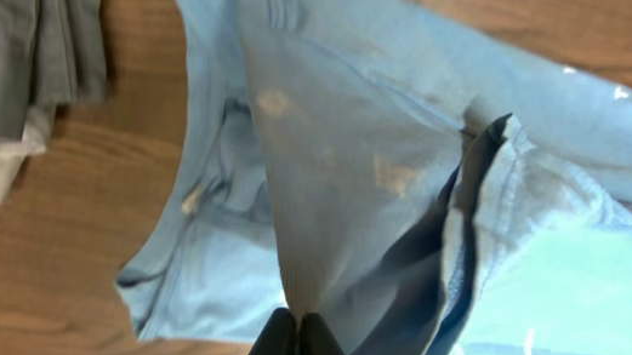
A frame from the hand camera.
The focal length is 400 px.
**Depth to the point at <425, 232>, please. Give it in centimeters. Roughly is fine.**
26 centimeters

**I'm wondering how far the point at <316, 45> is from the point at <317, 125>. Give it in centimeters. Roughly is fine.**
5 centimeters

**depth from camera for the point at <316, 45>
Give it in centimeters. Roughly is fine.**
25 centimeters

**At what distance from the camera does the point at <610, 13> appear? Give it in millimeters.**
253 millimeters

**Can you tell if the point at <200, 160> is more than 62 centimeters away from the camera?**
nope

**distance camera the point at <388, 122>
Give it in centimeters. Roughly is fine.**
26 centimeters

